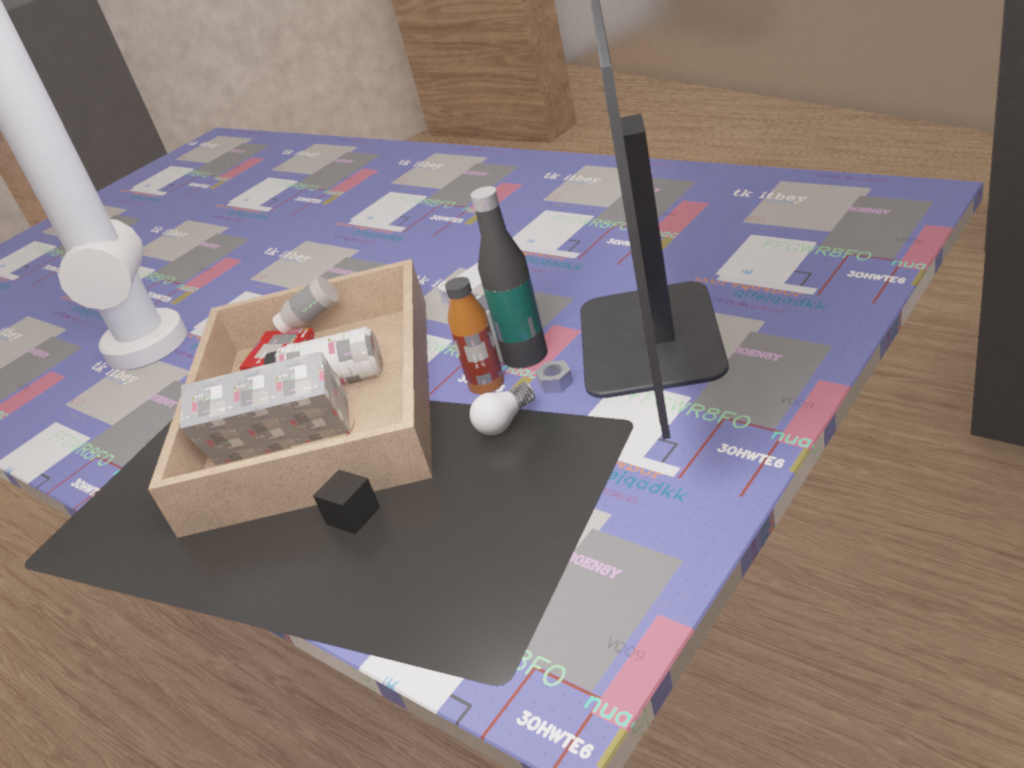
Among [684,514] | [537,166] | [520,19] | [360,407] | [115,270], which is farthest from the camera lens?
[520,19]

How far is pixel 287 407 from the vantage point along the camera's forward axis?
1.068 m

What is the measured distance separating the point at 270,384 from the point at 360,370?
144mm

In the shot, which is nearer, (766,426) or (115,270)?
(766,426)

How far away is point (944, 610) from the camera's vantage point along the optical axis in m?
1.703

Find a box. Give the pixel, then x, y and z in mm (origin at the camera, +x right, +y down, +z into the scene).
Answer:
(265, 409), at (-283, 29, 1064)

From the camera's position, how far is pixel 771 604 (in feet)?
5.901

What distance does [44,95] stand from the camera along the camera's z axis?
1.225m

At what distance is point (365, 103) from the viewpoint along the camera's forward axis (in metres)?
4.221

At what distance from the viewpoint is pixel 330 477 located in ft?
3.374

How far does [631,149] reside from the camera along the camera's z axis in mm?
994

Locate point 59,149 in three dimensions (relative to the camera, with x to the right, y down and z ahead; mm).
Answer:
(-608, -315, 1247)

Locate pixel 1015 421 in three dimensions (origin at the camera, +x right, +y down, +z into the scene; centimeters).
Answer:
(106.1, 7.9, 195.5)

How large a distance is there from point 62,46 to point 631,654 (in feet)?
10.435

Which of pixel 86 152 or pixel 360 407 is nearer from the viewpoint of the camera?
pixel 360 407

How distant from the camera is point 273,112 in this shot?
13.057 feet

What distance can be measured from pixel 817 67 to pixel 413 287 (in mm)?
2880

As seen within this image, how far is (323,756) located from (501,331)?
3.368 ft

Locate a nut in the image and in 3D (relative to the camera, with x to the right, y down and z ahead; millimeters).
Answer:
(554, 377), at (51, -8, 1111)
